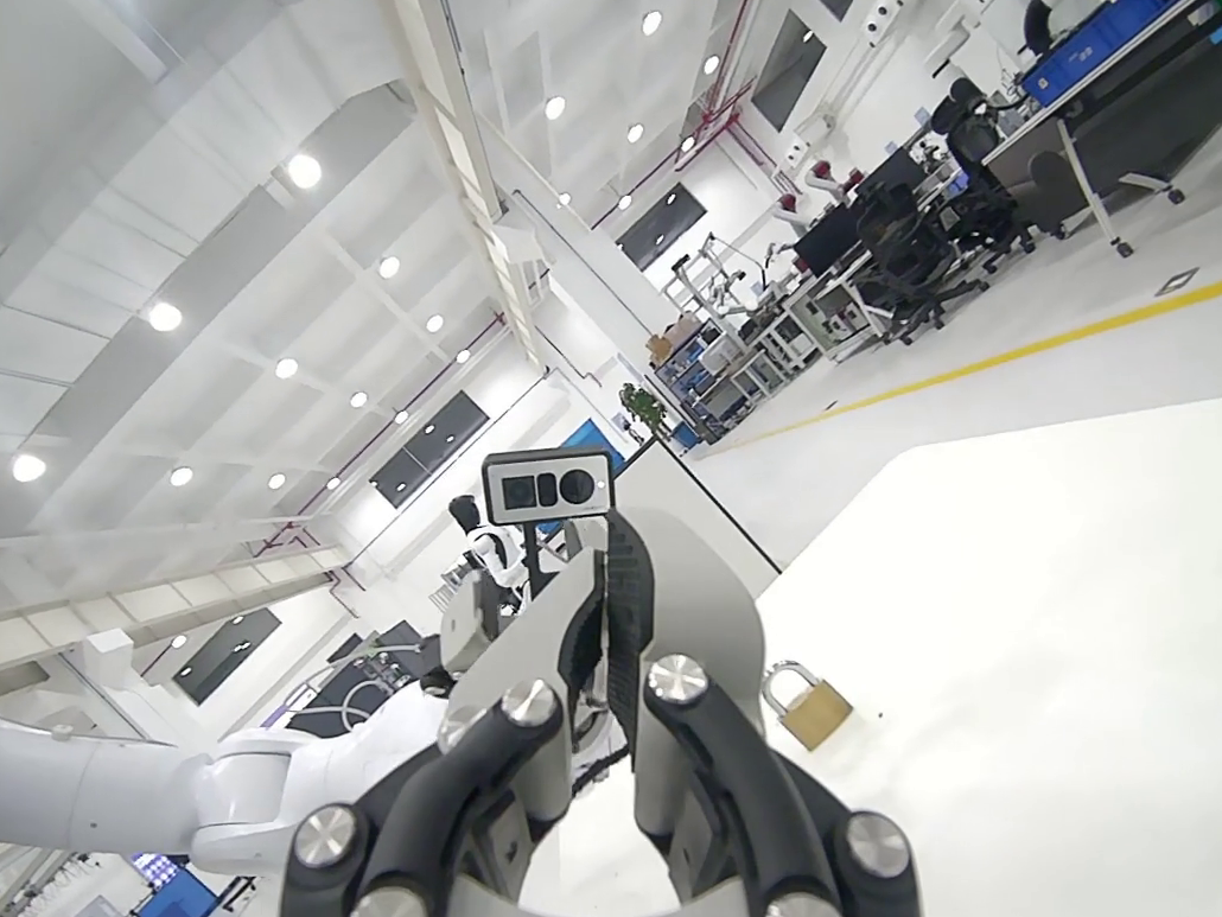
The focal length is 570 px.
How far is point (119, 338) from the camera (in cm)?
344.0
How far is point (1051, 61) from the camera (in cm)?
209.2
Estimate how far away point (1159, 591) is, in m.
0.270
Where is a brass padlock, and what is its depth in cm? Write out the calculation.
Position in the image: (816, 712)
Edge pixels: (781, 721), (820, 680)
Size in the image = √((820 − 781)² + (721 − 680)²) = 57 px
Physical size ≈ 4.0 cm
Depth = focal length × physical size / size in the image = 570 × 4.0 / 57 = 40.0 cm
